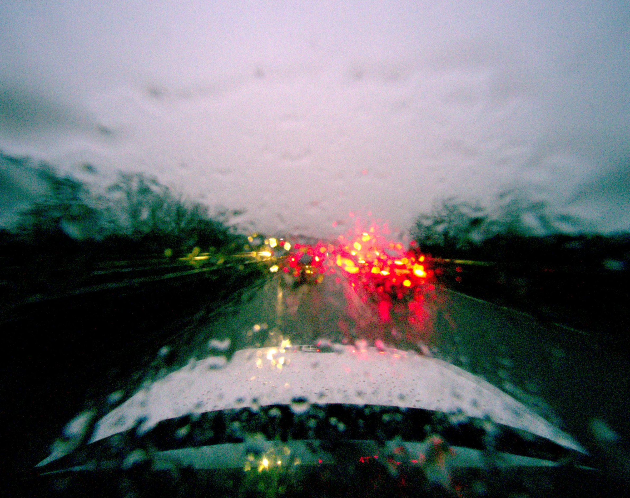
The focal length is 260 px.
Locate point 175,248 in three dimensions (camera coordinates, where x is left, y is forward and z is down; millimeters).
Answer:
(16900, 30653, -89)

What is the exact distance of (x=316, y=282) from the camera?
11.1 meters

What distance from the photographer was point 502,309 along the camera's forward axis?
6708 millimetres

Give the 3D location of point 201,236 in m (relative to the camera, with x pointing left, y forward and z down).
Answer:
(20.18, 44.90, -2.24)

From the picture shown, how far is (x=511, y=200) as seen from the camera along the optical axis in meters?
16.5

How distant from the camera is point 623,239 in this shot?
968cm

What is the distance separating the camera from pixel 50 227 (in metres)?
33.3

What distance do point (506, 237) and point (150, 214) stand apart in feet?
152

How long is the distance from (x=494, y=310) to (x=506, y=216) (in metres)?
12.9

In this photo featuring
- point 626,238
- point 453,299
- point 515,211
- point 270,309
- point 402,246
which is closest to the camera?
point 270,309

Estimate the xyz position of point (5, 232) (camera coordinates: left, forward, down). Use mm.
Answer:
(27684, 22480, -1445)

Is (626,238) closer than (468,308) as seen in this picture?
No

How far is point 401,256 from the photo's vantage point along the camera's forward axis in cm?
894

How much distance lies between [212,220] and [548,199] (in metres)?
43.5

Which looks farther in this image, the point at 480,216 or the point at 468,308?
the point at 480,216

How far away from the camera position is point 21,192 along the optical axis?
3056cm

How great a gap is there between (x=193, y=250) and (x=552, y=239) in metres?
34.4

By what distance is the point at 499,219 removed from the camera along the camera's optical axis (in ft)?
53.8

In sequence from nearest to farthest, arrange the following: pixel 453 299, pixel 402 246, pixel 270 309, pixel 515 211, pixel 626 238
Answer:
pixel 270 309 → pixel 453 299 → pixel 402 246 → pixel 626 238 → pixel 515 211

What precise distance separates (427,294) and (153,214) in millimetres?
45533

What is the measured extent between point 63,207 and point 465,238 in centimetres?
4862

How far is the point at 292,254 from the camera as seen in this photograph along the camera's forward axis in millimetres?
11410
